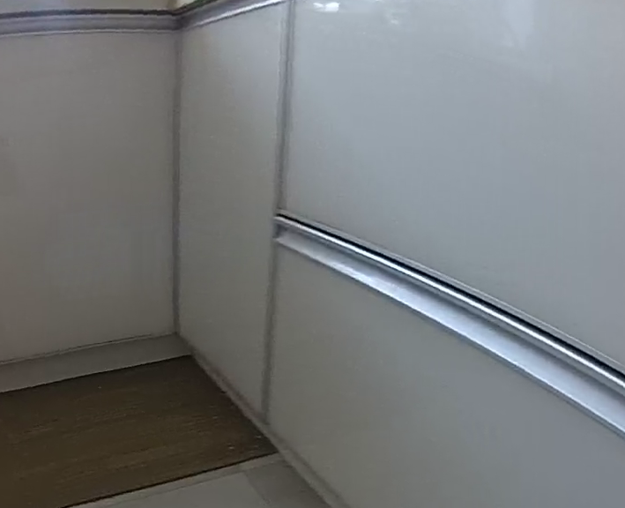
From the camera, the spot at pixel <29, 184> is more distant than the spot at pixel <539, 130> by 48.1 cm.
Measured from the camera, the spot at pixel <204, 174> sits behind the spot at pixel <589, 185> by 55.8 cm.
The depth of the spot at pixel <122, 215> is 97.8 cm.
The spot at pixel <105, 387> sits 99.7 cm from the camera.
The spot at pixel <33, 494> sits 68.1 cm from the camera.
